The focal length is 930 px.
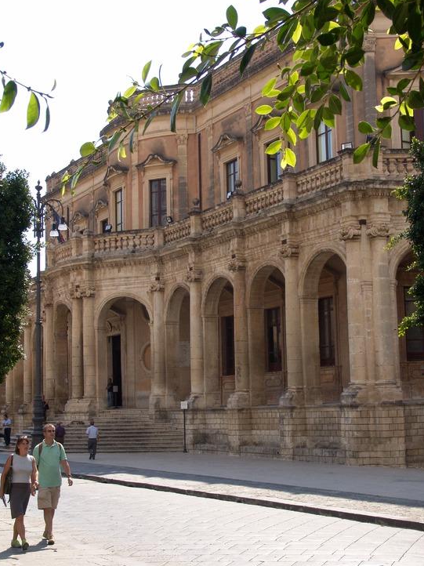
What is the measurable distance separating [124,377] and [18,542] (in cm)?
2515

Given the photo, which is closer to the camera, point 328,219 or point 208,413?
point 328,219

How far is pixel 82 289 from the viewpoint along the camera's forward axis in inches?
1379

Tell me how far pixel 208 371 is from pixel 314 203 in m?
7.95

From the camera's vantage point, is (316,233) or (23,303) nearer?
(23,303)

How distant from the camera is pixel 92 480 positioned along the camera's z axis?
2208 cm

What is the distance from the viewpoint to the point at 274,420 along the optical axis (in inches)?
1069

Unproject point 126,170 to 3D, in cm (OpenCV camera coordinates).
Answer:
(-349, -459, 3788)

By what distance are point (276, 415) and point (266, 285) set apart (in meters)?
6.61

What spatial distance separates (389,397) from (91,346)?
14.2 meters

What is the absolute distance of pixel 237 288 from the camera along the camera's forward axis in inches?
1163

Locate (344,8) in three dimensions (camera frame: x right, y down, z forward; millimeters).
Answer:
(730, -1514, 5112)

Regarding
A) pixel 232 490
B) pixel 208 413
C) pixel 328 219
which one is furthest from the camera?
pixel 208 413

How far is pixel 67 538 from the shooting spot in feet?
41.1

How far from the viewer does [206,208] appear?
3212 centimetres

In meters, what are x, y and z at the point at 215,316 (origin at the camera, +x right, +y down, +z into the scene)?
(0.11, 1.14, 31.55)

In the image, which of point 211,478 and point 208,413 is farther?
point 208,413

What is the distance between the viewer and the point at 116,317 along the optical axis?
1505 inches

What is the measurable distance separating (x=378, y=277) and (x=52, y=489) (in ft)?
46.1

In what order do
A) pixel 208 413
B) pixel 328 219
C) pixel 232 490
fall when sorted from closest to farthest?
pixel 232 490, pixel 328 219, pixel 208 413

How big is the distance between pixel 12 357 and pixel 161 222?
16.9 meters

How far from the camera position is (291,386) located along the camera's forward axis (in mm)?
26493

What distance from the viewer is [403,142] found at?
26931 mm
